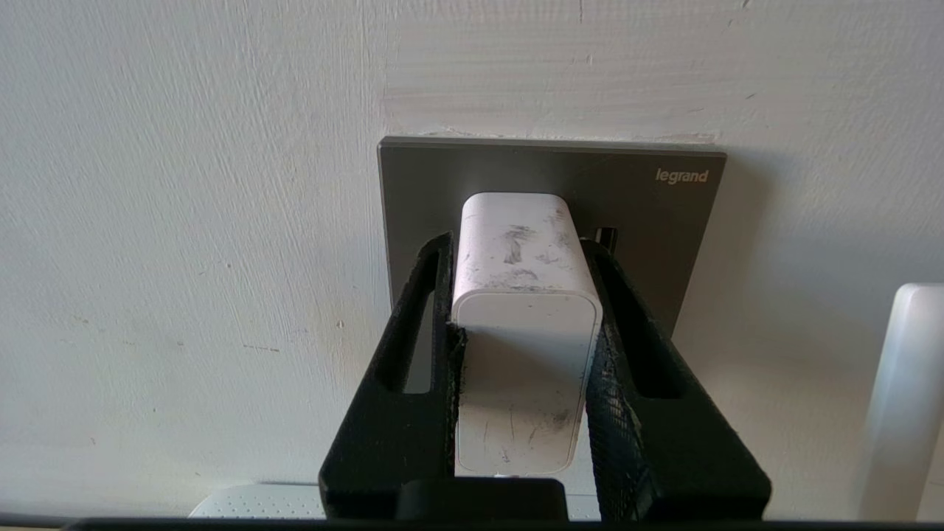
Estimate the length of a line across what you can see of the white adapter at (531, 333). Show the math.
Real size ≈ 2.6 cm
Endpoints: (467, 333), (597, 335)
Size in the image = √((597 − 467)² + (335 − 333)²) = 130 px
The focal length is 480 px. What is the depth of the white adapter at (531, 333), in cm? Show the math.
Distance from the camera = focal length × real size / size in the image = 480 × 2.6 / 130 = 9.6 cm
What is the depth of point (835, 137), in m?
0.124
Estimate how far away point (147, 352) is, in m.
0.173
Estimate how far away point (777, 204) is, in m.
0.134
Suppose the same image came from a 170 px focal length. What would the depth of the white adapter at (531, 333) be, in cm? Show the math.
Distance from the camera = focal length × real size / size in the image = 170 × 2.6 / 130 = 3.4 cm
